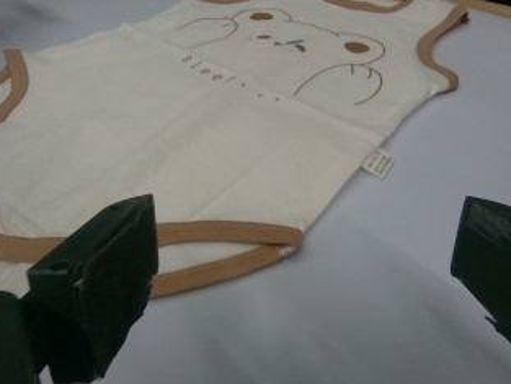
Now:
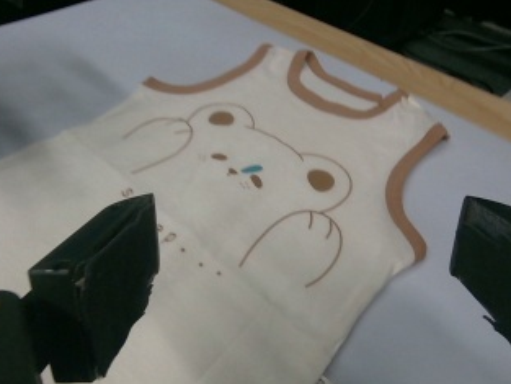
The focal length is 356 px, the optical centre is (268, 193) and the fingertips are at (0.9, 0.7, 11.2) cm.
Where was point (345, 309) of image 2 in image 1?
[392, 114]
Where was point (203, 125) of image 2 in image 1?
[245, 20]
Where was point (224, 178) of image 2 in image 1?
[271, 48]
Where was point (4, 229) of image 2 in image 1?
[84, 81]
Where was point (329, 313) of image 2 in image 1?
[378, 116]
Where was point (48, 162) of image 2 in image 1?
[114, 43]
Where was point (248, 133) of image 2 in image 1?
[287, 23]
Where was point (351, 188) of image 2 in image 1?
[385, 51]
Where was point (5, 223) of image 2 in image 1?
[85, 77]
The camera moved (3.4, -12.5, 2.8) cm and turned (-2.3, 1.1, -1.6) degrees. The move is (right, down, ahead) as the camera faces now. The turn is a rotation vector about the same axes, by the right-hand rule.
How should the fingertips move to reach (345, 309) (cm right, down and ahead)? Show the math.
Same point in image 1: (392, 114)
Lens distortion: small
With the camera's turn undone = (392, 114) rotated by (2.3, -1.1, 1.6) degrees = (388, 103)
Disparity in y = 103 - 309 = -206 px
Pixels from centre = 103 - 193 = -90 px
Depth = (focal length * move down - pixels from centre * move ahead) / disparity = (356 * (-12.5) - (-90) * 2.8) / (-206) = (-4450 - (-252)) / (-206) = -4198 / (-206) = 20.4 cm
Right of the camera = (x - centre x) * depth / focal length = (345 - 268) * 20.4 / 356 = 4.4 cm
Down from the camera = (y - centre y) * depth / focal length = (309 - 193) * 20.4 / 356 = 6.6 cm
From the fingertips = (right, down, depth) - fingertips = (4.4, 6.6, 20.4) - (0.9, 0.7, 11.2) = (3.5, 5.9, 9.2) cm
Between the fingers? no
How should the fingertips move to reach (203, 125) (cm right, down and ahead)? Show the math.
Same point in image 1: (245, 20)
Lens distortion: small
With the camera's turn undone = (245, 20) rotated by (2.3, -1.1, 1.6) degrees = (243, 1)
Disparity in y = 1 - 125 = -124 px
Pixels from centre = 1 - 193 = -192 px
Depth = (focal length * move down - pixels from centre * move ahead) / disparity = (356 * (-12.5) - (-192) * 2.8) / (-124) = (-4450 - (-537.6)) / (-124) = -3912.4 / (-124) = 31.6 cm
Right of the camera = (x - centre x) * depth / focal length = (203 - 268) * 31.6 / 356 = -5.8 cm
Down from the camera = (y - centre y) * depth / focal length = (125 - 193) * 31.6 / 356 = -6.0 cm
From the fingertips = (right, down, depth) - fingertips = (-5.8, -6.0, 31.6) - (0.9, 0.7, 11.2) = (-6.7, -6.7, 20.4) cm
Between the fingers? no
